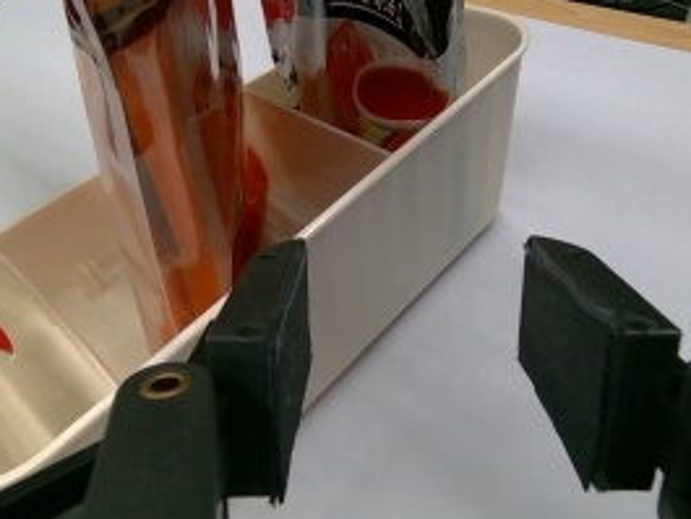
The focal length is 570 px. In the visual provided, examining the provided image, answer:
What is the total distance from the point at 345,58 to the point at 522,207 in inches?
4.56

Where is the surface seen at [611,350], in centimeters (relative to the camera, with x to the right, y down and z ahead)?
(3.4, 1.2, 7.1)

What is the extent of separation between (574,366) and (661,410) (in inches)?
0.50

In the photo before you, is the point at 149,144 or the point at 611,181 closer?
the point at 149,144

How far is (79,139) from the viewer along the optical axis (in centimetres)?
38.0

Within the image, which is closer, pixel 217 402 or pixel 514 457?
pixel 217 402

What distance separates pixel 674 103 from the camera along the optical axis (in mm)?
312

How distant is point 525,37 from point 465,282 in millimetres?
104

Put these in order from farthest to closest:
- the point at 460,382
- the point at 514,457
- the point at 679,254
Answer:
the point at 679,254, the point at 460,382, the point at 514,457

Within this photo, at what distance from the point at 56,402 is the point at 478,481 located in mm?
166

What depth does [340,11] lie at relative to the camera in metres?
0.212

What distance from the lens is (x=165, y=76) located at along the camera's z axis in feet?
0.377

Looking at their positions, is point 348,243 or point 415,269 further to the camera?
point 415,269

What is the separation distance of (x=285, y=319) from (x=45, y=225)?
20.7 centimetres

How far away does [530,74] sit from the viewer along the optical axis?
35.2 centimetres

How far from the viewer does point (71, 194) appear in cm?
24.9

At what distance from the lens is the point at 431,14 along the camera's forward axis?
0.546ft

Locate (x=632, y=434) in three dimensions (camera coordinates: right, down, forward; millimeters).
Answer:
(38, 23, 74)

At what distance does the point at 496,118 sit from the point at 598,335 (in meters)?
0.152

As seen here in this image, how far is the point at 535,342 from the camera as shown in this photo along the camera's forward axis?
0.095m

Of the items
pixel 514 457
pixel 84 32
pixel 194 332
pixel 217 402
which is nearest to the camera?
pixel 217 402

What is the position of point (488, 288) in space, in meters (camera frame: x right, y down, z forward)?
(0.063, 0.012, 0.245)

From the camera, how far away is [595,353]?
0.244ft
